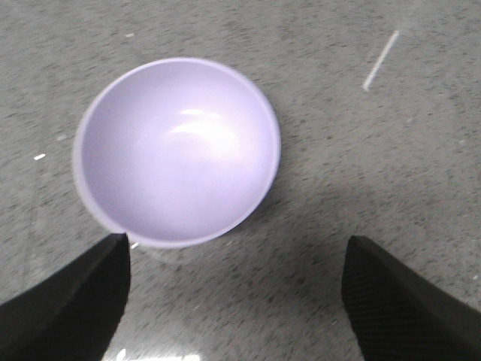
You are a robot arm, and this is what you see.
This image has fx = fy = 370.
how much further forward from fingertips to the bowl -> 17.9 cm
Please say whether the bowl lies to the right of the robot's hand. Yes or no? -> no
